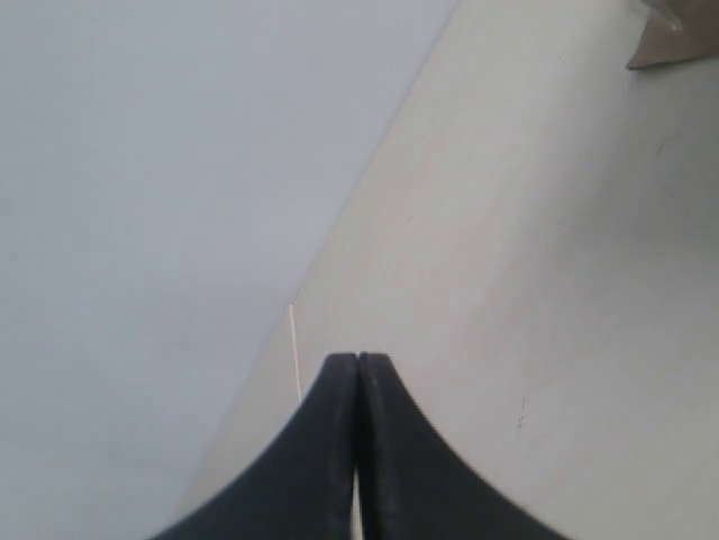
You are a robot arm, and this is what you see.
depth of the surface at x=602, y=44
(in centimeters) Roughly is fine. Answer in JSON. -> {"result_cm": 37}
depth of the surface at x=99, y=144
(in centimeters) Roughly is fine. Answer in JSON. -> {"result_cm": 61}
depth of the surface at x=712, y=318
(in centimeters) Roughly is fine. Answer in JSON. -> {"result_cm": 24}
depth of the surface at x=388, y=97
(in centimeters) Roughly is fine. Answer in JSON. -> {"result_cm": 66}
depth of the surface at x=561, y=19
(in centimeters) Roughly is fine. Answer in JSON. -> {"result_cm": 43}
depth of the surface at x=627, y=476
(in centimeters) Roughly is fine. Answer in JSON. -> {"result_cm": 25}
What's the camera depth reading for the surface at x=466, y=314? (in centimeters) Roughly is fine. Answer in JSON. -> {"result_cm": 41}
